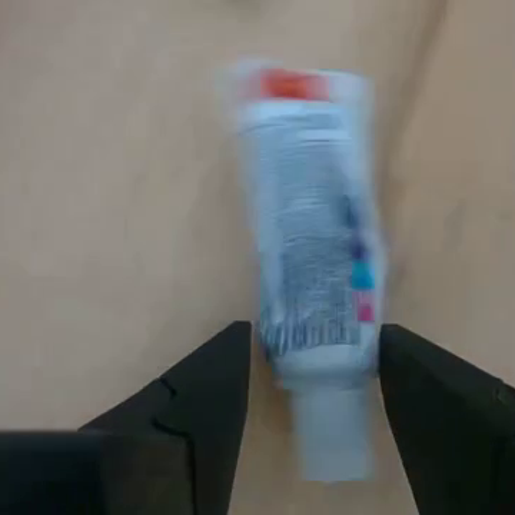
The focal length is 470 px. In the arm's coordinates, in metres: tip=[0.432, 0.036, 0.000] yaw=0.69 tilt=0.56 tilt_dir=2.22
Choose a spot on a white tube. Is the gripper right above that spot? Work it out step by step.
White tube: pixel (309, 272)
Spot straight below the gripper: (325, 338)
Error right in the image: about -0.005 m
Error up in the image: about 0.014 m
Image right, in the arm's axes = (cos(yaw), sin(yaw)) = (cos(0.69), sin(0.69)) = (0.771, 0.637)
Image up, in the arm's axes = (-sin(yaw), cos(yaw)) = (-0.637, 0.771)
Move = error right * image right + error up * image up = -0.005 * (0.771, 0.637) + 0.014 * (-0.637, 0.771) = (-0.013, 0.008) m
Target = tip + move = (0.432, 0.036) + (-0.013, 0.008) = (0.419, 0.044) m
Length of the move = sqrt((-0.013)^2 + 0.008^2) = 0.015 m
Lined up (within 0.02 m)? 0.015 < 0.02, so yes
